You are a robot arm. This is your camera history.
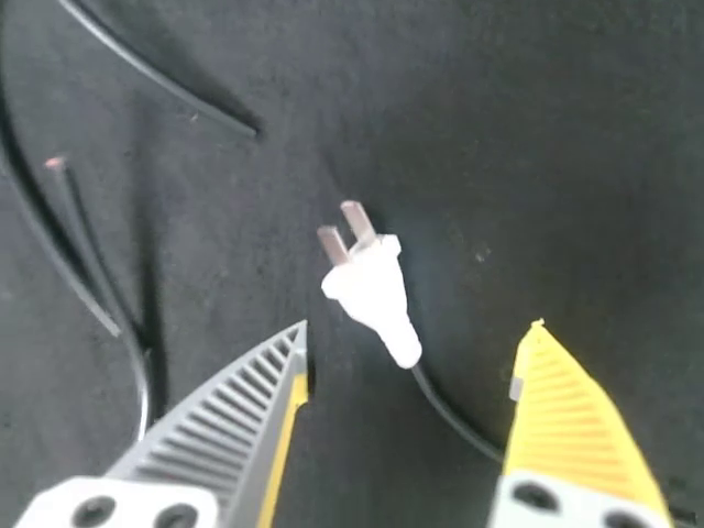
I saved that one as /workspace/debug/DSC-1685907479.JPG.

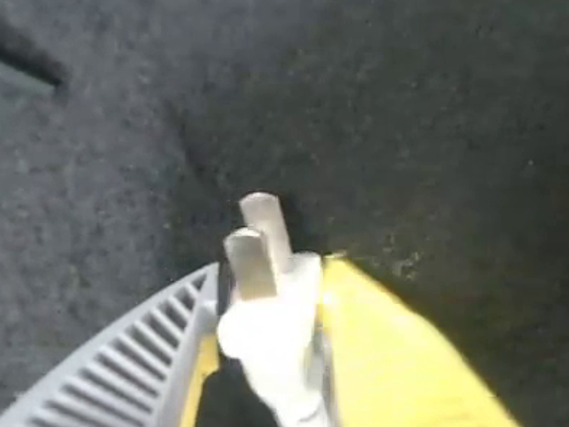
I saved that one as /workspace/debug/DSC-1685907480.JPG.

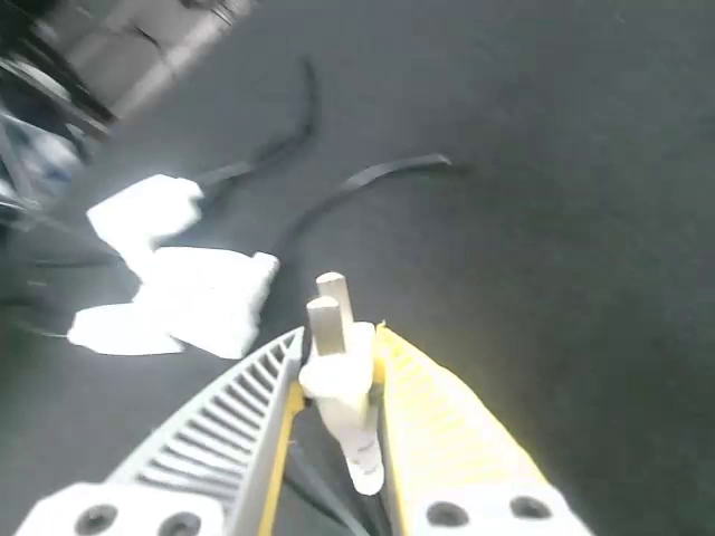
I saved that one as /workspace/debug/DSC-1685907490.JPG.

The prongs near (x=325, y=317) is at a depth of 0.119 metres.
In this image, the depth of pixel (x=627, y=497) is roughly 0.238 metres.
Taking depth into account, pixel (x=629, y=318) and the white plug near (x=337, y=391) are 0.202 metres apart.
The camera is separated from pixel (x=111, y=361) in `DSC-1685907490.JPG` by 0.314 metres.
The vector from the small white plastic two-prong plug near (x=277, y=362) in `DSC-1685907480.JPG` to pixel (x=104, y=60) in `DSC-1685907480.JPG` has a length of 0.059 metres.
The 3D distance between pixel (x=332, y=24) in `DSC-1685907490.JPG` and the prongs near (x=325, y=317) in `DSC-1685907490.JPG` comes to 0.274 metres.
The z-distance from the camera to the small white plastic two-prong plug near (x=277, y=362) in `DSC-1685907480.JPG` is 0.114 metres.
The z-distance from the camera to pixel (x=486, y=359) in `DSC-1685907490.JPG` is 0.266 metres.
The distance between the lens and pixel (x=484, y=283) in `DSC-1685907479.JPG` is 0.150 metres.
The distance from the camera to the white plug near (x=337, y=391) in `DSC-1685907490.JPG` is 0.114 metres.
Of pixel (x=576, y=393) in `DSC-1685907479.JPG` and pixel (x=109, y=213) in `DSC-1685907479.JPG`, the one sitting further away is pixel (x=109, y=213) in `DSC-1685907479.JPG`.
